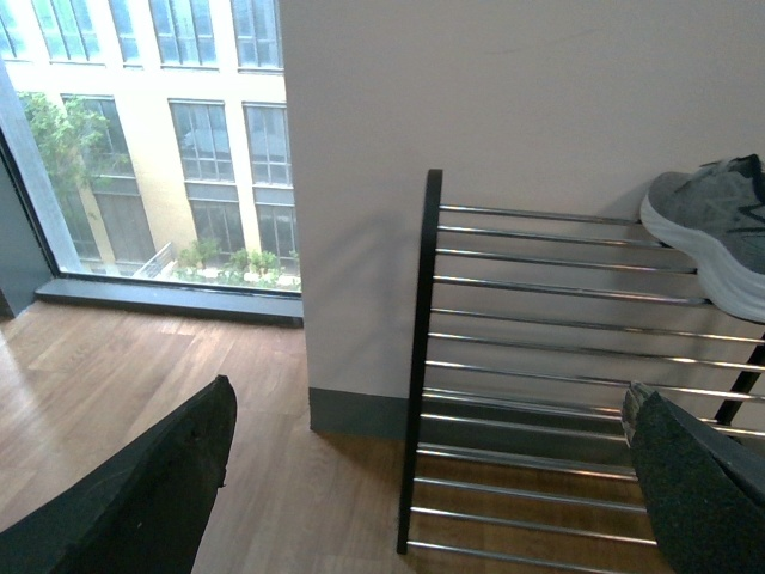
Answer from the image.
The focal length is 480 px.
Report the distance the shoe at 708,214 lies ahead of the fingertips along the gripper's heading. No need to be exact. 30 cm
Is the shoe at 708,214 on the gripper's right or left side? right
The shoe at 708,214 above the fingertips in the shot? yes
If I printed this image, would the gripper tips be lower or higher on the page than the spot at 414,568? higher
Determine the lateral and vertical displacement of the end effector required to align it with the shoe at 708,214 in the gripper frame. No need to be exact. 26 cm to the right, then 7 cm down
